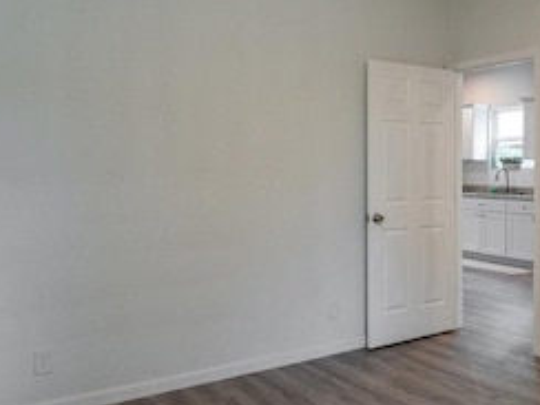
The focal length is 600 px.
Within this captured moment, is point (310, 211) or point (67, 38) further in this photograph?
point (310, 211)

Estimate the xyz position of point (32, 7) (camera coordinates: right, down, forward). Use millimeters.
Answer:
(-1192, -1036, 3588)

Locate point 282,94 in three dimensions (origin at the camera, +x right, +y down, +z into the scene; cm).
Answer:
(11, -74, 423)

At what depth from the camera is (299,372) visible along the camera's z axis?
413 cm

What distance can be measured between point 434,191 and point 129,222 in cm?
230

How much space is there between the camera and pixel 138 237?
3.87 m

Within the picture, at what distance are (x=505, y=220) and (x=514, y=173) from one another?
3.32 feet

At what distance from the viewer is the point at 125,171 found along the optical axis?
12.5 ft

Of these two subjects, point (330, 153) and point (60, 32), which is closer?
point (60, 32)

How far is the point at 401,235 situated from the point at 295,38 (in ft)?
5.49

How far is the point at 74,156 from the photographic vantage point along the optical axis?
3688mm

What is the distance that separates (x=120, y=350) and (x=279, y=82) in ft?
6.33

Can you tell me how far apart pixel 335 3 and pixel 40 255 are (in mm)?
2492

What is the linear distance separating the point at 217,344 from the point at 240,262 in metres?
0.53

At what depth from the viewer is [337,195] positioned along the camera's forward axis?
4458mm

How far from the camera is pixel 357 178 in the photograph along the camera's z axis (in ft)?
14.8

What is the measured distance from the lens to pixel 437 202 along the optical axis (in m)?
4.77

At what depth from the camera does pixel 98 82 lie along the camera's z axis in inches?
147

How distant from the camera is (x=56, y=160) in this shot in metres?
3.65

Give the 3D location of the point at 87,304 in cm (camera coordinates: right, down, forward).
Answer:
(-96, 56, 377)
